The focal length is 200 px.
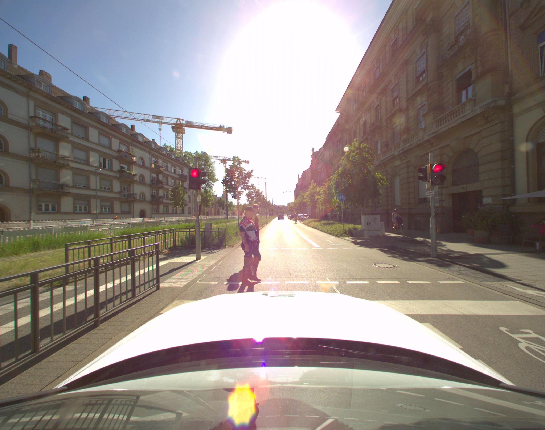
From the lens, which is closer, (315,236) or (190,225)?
(315,236)

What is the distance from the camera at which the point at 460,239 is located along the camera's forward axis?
1029cm

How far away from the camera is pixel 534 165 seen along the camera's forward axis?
8466 millimetres

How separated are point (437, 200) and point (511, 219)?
4.85m

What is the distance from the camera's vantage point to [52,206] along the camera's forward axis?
23071mm

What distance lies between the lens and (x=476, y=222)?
9.09m

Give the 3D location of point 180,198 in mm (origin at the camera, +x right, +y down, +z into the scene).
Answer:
(-12490, -1973, 26587)

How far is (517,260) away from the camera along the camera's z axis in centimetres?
604

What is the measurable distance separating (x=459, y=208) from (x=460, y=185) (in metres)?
1.50

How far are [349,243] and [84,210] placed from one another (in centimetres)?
3308

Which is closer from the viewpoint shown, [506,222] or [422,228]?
[506,222]

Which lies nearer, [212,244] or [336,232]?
[212,244]

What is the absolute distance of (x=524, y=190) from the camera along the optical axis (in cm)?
879

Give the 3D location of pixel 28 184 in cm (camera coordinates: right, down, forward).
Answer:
(-2471, -284, 2029)

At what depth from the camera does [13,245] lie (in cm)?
920

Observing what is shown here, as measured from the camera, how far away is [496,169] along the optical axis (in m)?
9.70

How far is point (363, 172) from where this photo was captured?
51.7ft

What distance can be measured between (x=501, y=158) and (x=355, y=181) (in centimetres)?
710

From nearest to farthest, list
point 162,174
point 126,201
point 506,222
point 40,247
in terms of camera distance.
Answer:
point 506,222, point 40,247, point 126,201, point 162,174

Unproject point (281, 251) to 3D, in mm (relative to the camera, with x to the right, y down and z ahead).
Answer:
(195, 1558, 8475)

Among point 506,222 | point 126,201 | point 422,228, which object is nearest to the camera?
point 506,222

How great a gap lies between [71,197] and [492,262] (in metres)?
36.3

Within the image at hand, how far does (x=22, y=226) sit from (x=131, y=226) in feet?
22.5
